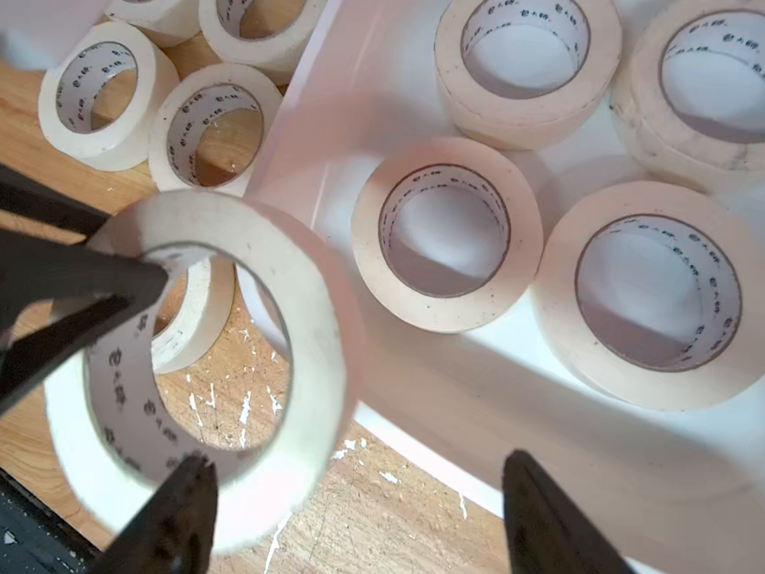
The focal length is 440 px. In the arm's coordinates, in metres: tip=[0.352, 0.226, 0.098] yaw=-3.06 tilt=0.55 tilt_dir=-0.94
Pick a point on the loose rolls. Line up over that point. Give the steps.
Loose rolls: pixel (111, 152)
Going straight down, the gripper lands at: (442, 335)
Offset right in the picture ~ -0.233 m
Offset up in the picture ~ 0.098 m
Picture right, in the arm's axes = (cos(yaw), sin(yaw)) = (cos(-3.06), sin(-3.06)) = (-0.997, -0.082)
Picture up, in the arm's axes = (-sin(yaw), cos(yaw)) = (0.082, -0.997)
Move = offset right * picture right + offset up * picture up = -0.233 * (-0.997, -0.082) + 0.098 * (0.082, -0.997) = (0.240, -0.079) m
Goal = tip + move = (0.352, 0.226) + (0.240, -0.079) = (0.592, 0.147) m
Length of the move = sqrt(0.240**2 + (-0.079)**2) = 0.253 m
Lined up before moving (within 0.02 m)? 0.253 >= 0.02, so no
